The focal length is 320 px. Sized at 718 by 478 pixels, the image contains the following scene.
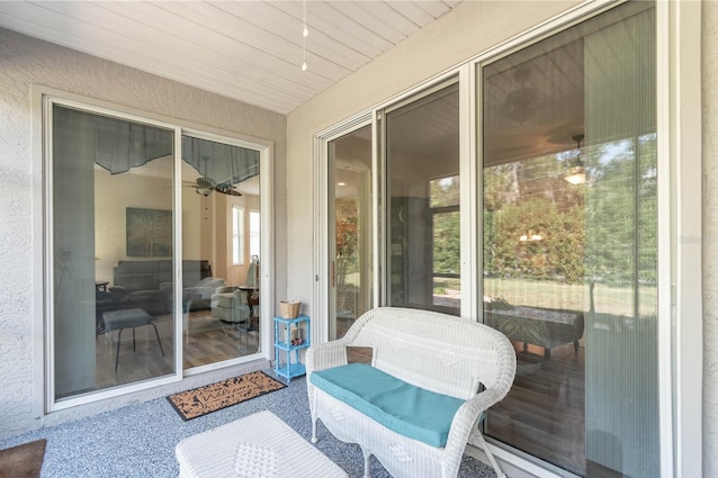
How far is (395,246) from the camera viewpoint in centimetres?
263

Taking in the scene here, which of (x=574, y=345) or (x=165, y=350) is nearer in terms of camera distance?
(x=574, y=345)

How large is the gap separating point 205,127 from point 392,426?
3164 mm

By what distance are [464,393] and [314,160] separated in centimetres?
262

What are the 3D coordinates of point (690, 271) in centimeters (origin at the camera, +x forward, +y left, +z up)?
(133, -136, -13)

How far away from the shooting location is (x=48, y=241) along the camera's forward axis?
2524 mm

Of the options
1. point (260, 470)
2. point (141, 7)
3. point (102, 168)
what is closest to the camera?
point (260, 470)

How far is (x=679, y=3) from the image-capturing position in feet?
4.44

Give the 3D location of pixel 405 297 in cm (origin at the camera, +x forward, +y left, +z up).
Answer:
(254, -37, -46)

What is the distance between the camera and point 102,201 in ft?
9.14

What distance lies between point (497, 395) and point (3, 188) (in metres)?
3.54

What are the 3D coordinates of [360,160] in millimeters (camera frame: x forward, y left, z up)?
(3767, -20, 916)

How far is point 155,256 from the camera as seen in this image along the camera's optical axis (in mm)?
3031

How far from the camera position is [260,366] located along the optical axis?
11.9 ft

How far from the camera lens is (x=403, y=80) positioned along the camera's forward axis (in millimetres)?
2515

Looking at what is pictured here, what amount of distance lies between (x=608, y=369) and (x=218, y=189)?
3.47 m

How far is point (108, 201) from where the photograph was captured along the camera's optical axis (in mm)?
2809

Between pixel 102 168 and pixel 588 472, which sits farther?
pixel 102 168

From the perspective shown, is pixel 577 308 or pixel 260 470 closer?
pixel 260 470

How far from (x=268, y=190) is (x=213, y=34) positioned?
1648 mm

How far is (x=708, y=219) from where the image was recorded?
1328 mm

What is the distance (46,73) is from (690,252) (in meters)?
4.16

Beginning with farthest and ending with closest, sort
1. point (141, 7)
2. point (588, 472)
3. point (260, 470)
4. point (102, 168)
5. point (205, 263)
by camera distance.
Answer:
point (205, 263) → point (102, 168) → point (141, 7) → point (588, 472) → point (260, 470)
